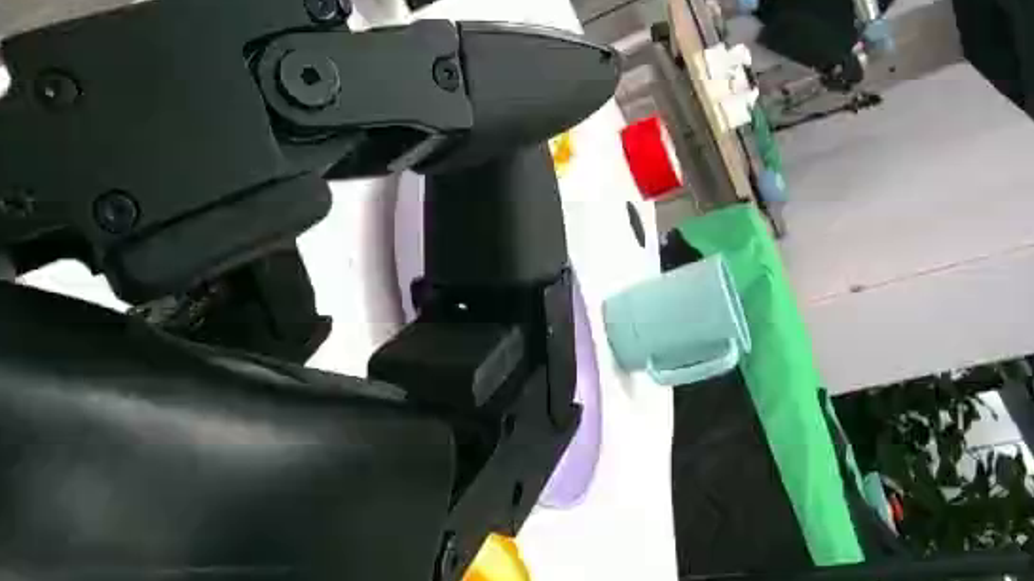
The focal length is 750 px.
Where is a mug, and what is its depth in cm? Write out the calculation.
Location: (676, 325)
Edge pixels: (658, 273), (695, 381)
Apparent size = sqrt((695 - 658)^2 + (381 - 273)^2) = 114 px
Actual size: about 9.0 cm
Distance from the camera = focal length * actual size / apparent size = 750 * 9.0 / 114 = 59.2 cm
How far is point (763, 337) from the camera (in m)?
1.009
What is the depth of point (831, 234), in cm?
262.2
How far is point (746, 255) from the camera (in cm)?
112.8
